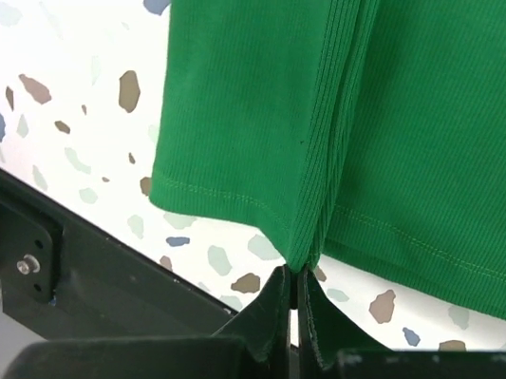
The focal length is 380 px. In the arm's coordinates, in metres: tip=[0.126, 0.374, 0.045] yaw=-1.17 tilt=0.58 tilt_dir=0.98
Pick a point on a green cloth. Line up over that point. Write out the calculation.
Green cloth: at (402, 138)
Spot straight below the gripper: (315, 248)
Offset right in the image ≈ 0.034 m
Offset up in the image ≈ 0.052 m
Image right, in the arm's axes = (cos(yaw), sin(yaw)) = (cos(-1.17), sin(-1.17)) = (0.390, -0.921)
Image up, in the arm's axes = (-sin(yaw), cos(yaw)) = (0.921, 0.390)
Move = offset right * image right + offset up * image up = 0.034 * (0.390, -0.921) + 0.052 * (0.921, 0.390) = (0.061, -0.011) m
Target = tip + move = (0.126, 0.374) + (0.061, -0.011) = (0.187, 0.363) m
Length of the move = sqrt(0.061^2 + (-0.011)^2) = 0.062 m
Already lined up (within 0.02 m)? 0.062 >= 0.02, so no
